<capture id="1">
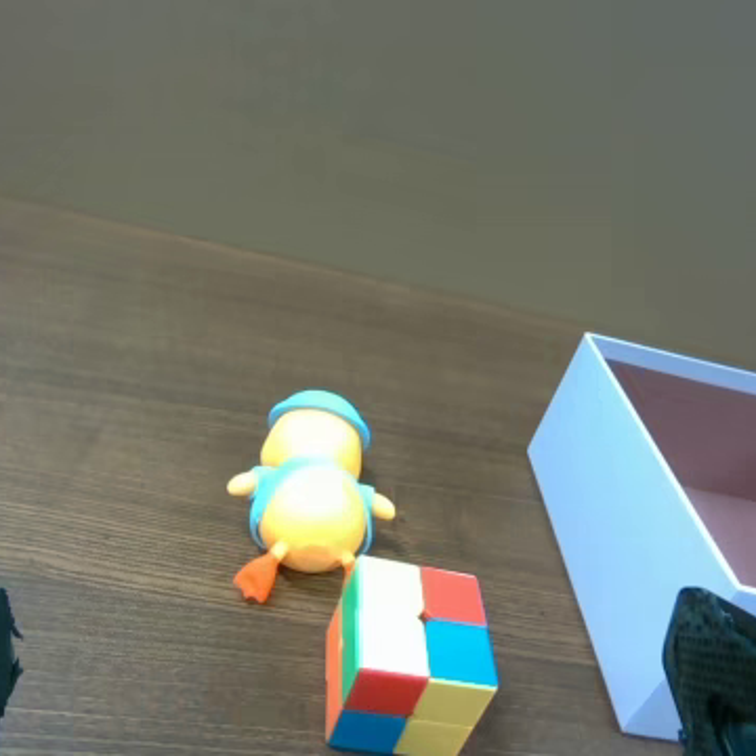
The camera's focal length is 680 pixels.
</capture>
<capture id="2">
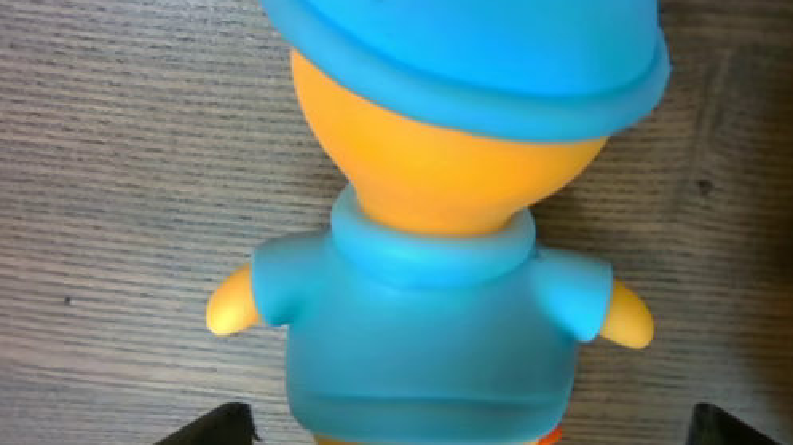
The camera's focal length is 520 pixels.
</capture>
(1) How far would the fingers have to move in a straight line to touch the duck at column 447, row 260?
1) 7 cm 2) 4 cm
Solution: 2)
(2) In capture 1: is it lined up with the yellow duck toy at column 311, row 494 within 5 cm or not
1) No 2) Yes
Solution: 1)
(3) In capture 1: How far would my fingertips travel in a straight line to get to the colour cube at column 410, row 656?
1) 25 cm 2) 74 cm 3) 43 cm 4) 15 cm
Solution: 4)
